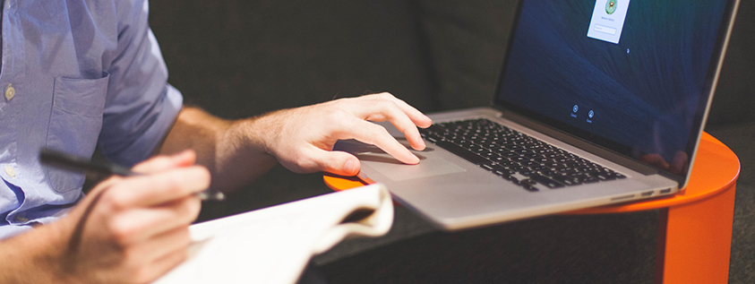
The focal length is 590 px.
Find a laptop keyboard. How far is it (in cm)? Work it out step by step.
Position in the image: (516, 154)
Edges: (421, 129), (625, 177)
Size in pixels = sqrt((625 - 421)^2 + (177 - 129)^2) = 210 px
Real size ≈ 21.9 cm
Depth = focal length * real size / size in pixels = 590 * 21.9 / 210 = 61.5 cm
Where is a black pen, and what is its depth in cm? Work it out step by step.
Position in the image: (102, 169)
Edges: (39, 155), (224, 198)
Size in pixels = sqrt((224 - 39)^2 + (198 - 155)^2) = 190 px
Real size ≈ 12.3 cm
Depth = focal length * real size / size in pixels = 590 * 12.3 / 190 = 38.2 cm
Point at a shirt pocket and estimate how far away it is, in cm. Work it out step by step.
Position in the image: (75, 124)
Edges: (60, 192), (85, 79)
Size in pixels = sqrt((85 - 60)^2 + (192 - 79)^2) = 116 px
Real size ≈ 13.8 cm
Depth = focal length * real size / size in pixels = 590 * 13.8 / 116 = 70.2 cm
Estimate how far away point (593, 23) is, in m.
0.668
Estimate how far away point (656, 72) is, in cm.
59.1
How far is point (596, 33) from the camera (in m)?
0.662
